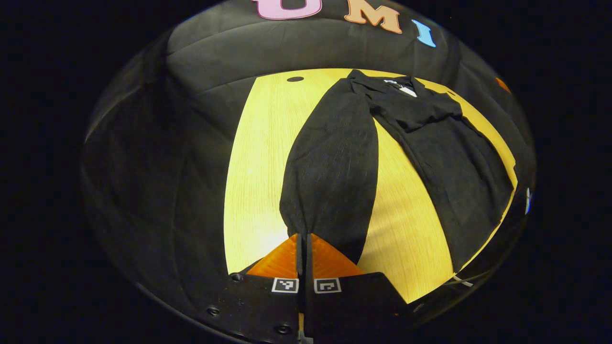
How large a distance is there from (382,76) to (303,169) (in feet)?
1.867

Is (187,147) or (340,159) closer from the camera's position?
(340,159)

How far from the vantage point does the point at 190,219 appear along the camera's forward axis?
0.327 meters

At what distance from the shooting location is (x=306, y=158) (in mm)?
191

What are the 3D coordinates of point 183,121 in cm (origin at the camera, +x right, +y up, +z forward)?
(-54.4, 26.4, 47.4)

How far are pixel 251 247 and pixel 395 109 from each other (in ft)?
1.112

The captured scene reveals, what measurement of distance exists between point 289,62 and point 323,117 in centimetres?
48.8

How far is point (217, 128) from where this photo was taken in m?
0.659

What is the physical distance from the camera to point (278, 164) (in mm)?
196

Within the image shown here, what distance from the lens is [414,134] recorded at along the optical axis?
0.211 meters

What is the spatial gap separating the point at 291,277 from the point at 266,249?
7.4 cm

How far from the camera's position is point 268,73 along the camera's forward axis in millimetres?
493

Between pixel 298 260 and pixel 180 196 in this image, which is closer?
pixel 298 260

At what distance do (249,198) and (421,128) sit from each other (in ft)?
1.059

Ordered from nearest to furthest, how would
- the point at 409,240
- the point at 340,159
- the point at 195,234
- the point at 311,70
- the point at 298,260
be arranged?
the point at 298,260
the point at 409,240
the point at 340,159
the point at 195,234
the point at 311,70

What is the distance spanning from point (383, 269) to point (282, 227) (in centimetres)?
12.0

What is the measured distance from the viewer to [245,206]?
16.4 centimetres

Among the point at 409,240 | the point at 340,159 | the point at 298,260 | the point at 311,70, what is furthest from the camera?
the point at 311,70

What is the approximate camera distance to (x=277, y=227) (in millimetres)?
147

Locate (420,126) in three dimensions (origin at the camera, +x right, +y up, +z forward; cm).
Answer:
(21.8, 10.3, 21.5)

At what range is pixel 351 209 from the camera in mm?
152

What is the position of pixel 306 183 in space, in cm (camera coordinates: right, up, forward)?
(0.1, -1.3, 17.1)
